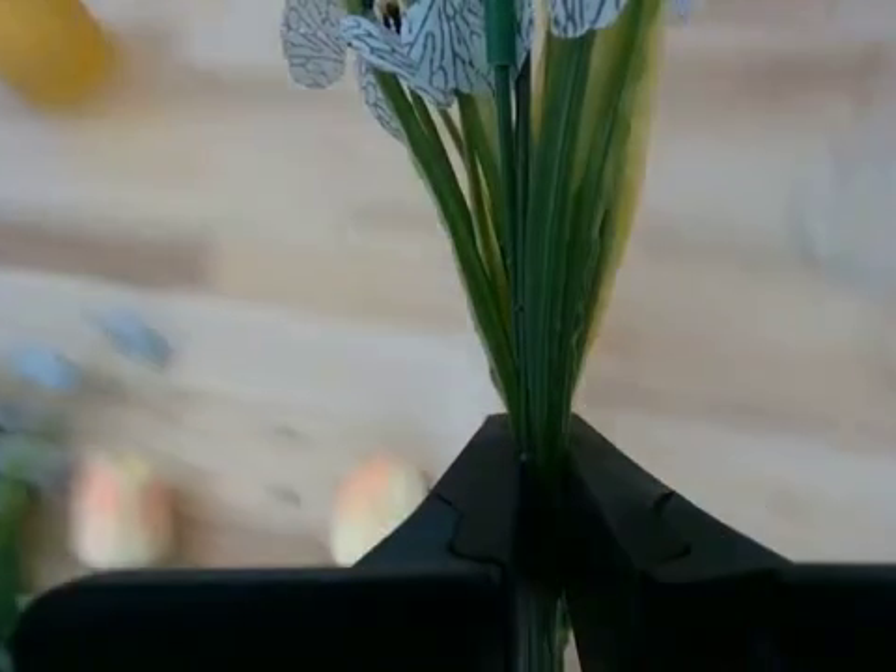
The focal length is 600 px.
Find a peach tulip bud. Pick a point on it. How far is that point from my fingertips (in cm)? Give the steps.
Where the fingertips would meet: at (532, 441), depth ≈ 10.9 cm
Peach tulip bud: at (381, 491), depth ≈ 25.3 cm
Forward = object depth − fingertip depth = 25.3 − 10.9 = 14.4 cm
Right of the fingertips ≈ -5.0 cm
Down from the fingertips ≈ 4.6 cm
Straight-line distance = √(forward² + right² + down²) = √(14.4² + (-5.0)² + 4.6²) = 15.9 cm
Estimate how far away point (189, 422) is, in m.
0.28
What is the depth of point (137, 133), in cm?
35.6
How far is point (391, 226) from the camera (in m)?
0.30
